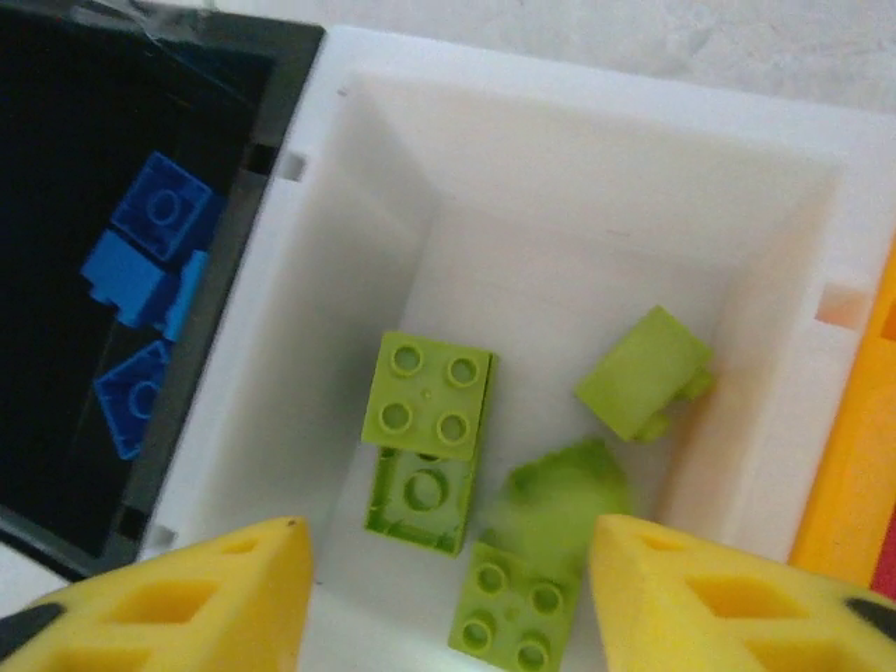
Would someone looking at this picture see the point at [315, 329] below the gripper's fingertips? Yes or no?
no
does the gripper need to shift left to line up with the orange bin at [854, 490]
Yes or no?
no
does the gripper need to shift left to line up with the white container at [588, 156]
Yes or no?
no
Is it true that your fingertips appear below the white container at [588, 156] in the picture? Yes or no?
yes
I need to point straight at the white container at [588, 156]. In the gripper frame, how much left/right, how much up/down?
right by 3 centimeters; up by 5 centimeters
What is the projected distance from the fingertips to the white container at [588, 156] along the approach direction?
6 centimeters
